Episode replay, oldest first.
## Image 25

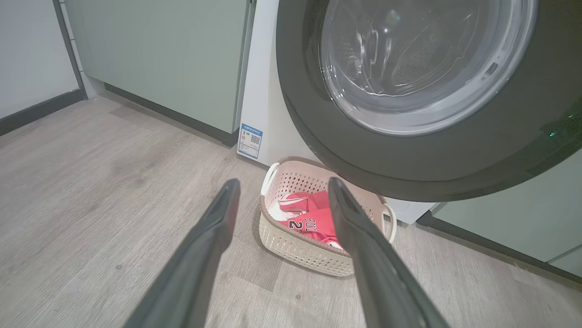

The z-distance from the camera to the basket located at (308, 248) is 46 centimetres.
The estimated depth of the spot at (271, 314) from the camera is 46 centimetres.
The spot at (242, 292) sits 48 centimetres from the camera.
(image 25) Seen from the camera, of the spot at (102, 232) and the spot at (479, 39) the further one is the spot at (102, 232).
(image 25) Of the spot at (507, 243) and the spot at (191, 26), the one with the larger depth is the spot at (507, 243).
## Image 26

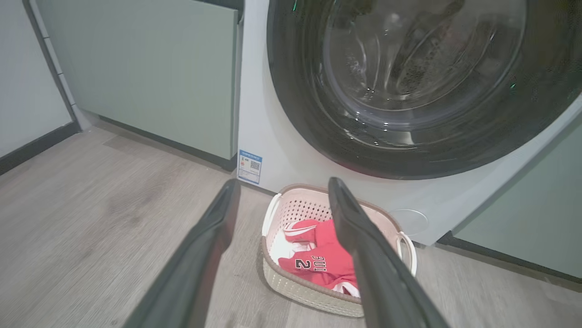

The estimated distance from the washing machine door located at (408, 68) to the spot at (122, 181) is 82 centimetres.
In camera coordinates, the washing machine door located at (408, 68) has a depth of 42 centimetres.
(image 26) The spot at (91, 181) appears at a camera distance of 65 centimetres.
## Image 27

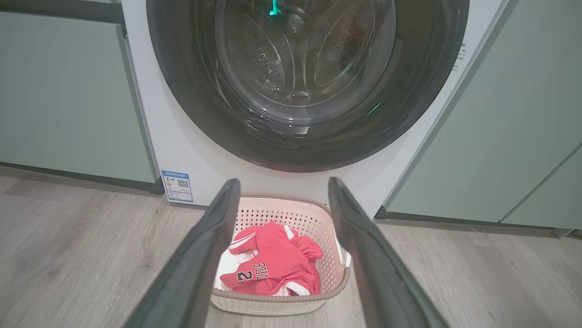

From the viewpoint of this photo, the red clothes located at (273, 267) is 46 centimetres away.
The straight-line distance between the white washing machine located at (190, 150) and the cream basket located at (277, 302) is 38 centimetres.
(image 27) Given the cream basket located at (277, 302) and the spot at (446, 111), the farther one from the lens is the spot at (446, 111).
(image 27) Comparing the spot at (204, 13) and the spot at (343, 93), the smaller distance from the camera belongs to the spot at (204, 13).
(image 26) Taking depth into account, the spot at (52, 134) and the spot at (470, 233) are 134 centimetres apart.
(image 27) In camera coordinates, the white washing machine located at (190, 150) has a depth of 53 centimetres.
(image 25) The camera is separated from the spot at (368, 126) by 51 centimetres.
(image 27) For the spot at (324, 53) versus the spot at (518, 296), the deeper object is the spot at (518, 296).
